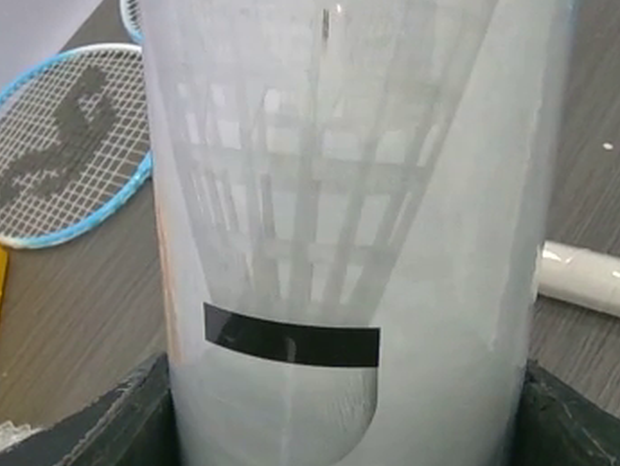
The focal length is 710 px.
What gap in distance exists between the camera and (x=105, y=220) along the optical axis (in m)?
0.52

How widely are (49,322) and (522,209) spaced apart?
17.86 inches

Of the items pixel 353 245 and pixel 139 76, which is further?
pixel 139 76

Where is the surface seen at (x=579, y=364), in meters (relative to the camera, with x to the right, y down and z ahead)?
(0.126, 0.061, 0.318)

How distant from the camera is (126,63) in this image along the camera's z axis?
0.61 meters

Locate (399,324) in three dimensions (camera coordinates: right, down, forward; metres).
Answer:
(0.012, 0.012, 0.094)

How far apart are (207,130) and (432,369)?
4.4cm

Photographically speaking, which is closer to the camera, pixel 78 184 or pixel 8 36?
pixel 78 184

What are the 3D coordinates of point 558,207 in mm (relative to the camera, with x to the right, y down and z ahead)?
(131, -13, 366)

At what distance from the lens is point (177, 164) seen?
99mm

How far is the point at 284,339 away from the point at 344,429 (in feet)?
0.05

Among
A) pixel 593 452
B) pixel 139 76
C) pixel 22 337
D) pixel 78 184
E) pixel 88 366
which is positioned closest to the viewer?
pixel 593 452

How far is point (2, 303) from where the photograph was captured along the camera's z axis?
1.731 feet

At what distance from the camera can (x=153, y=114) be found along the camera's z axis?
10.2 cm

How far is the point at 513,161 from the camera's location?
0.307 ft

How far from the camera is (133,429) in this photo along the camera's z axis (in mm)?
106

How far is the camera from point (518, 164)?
0.09m

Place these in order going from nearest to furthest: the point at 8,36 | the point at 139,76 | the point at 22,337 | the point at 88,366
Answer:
the point at 88,366
the point at 22,337
the point at 139,76
the point at 8,36

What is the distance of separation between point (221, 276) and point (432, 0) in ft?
0.15

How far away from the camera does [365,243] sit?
0.297ft

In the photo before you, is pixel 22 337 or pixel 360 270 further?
pixel 22 337

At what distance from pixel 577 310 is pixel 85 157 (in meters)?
0.39
